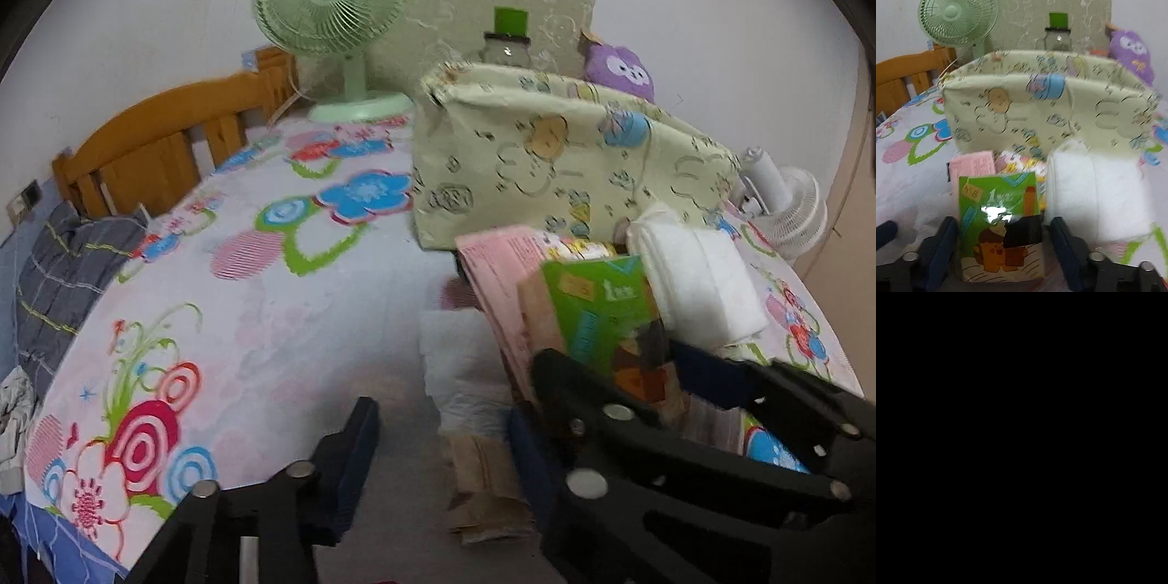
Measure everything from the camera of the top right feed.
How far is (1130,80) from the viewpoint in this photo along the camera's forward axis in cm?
16.6

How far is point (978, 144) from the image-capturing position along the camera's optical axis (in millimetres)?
180

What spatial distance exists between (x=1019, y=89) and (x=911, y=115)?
0.973ft

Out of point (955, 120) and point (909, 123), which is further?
point (909, 123)

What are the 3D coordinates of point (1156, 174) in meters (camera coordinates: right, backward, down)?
(0.165, -0.178, 0.027)

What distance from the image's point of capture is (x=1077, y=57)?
0.238 m

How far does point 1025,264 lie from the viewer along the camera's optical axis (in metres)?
0.091

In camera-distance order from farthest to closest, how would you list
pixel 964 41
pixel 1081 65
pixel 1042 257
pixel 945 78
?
pixel 964 41
pixel 1081 65
pixel 945 78
pixel 1042 257

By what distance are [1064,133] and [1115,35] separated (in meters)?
0.513

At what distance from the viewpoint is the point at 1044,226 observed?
10.9cm

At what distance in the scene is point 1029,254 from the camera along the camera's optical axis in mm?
94

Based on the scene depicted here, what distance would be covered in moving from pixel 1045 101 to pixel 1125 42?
1.599 ft

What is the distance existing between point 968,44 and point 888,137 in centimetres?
31.0

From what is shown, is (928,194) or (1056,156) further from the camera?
(928,194)

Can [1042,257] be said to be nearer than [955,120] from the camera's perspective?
Yes

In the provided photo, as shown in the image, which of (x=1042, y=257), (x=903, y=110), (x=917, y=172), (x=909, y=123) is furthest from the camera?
(x=903, y=110)

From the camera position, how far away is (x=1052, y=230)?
9.7cm

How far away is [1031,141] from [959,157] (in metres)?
0.065

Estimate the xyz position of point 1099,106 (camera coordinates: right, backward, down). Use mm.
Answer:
(60, -131, -32)

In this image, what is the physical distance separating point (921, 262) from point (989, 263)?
44mm

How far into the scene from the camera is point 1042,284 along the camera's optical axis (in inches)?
3.89

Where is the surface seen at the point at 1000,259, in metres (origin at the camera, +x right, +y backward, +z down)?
(-0.011, -0.091, 0.065)

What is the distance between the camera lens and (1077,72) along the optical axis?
24.9cm
